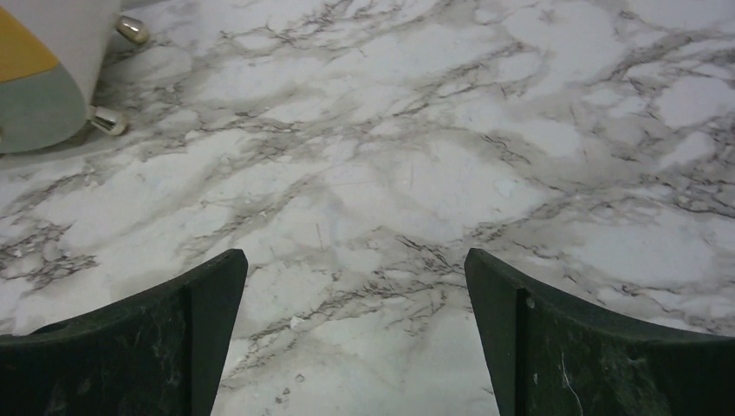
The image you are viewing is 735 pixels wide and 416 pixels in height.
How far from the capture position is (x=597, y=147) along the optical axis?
26.9cm

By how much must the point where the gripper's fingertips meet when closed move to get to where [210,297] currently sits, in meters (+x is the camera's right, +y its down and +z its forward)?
(-0.042, 0.008, -0.035)

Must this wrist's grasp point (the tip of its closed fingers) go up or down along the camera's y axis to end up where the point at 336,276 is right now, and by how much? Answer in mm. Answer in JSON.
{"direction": "down", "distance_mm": 29}

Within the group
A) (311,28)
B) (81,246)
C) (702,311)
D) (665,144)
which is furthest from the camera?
(311,28)

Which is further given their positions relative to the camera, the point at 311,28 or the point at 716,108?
the point at 311,28

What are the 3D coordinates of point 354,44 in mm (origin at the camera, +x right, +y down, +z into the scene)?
(-15, -158, 357)

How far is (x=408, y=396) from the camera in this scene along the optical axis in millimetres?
231

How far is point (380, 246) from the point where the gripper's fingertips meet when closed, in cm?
12.5

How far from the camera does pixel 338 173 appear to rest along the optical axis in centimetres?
30.4

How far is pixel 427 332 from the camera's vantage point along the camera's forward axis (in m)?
0.243

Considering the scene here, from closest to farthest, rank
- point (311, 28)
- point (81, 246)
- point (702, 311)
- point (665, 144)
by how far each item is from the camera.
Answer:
point (702, 311), point (665, 144), point (81, 246), point (311, 28)

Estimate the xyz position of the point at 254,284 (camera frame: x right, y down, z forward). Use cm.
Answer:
(-8.7, 5.5, 28.0)

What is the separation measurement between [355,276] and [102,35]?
33.5cm

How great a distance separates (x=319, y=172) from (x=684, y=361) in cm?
27.7

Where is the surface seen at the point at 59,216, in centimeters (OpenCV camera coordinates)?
(-29.0, 0.5, 34.6)

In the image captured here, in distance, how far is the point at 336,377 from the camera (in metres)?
0.243

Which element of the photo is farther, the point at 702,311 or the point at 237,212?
the point at 237,212

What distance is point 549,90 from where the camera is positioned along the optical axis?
0.969ft

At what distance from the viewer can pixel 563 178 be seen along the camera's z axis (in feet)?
0.869

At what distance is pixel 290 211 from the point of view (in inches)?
11.78

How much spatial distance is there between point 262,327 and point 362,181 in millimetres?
131

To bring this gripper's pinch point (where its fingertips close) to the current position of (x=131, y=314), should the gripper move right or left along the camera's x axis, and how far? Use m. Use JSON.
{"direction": "left", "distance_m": 0.046}

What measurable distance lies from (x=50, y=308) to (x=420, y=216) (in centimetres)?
31.4

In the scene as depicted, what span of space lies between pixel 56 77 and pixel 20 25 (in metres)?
0.041

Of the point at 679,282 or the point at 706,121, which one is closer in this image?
the point at 679,282

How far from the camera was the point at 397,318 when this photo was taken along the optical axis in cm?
25.0

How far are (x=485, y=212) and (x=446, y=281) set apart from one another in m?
0.057
